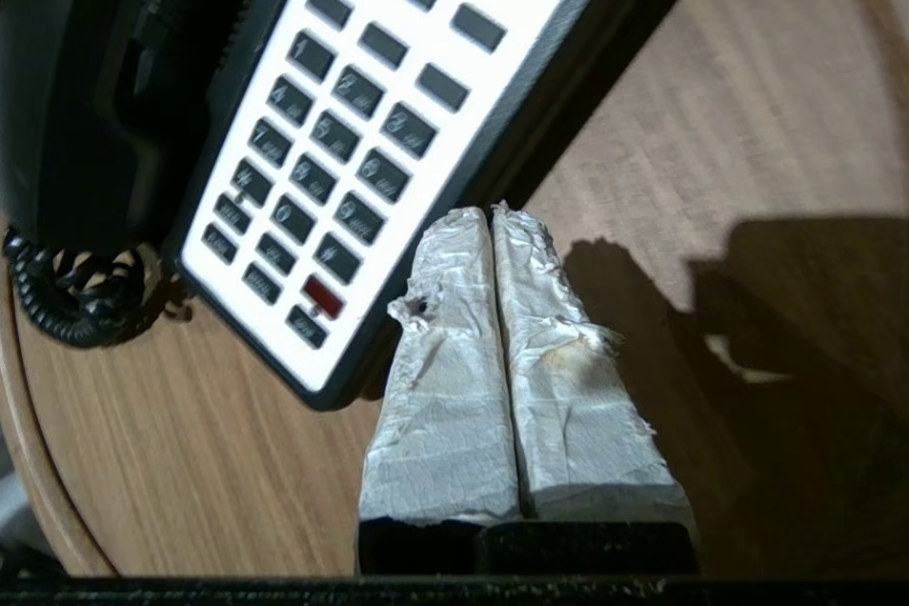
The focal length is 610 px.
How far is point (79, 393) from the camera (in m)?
0.288
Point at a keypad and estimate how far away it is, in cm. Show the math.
Position in the image: (383, 175)
Edges: (364, 161), (401, 191)
Span in pixels = √((401 - 364)² + (191 - 161)²) = 48 px
True span ≈ 1.4 cm
Distance = focal length · true span / span in pixels = 610 · 1.4 / 48 = 17.8 cm
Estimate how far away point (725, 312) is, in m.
0.179
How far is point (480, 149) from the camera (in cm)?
16.1
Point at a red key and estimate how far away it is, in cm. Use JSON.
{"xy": [315, 290], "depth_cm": 19.0}
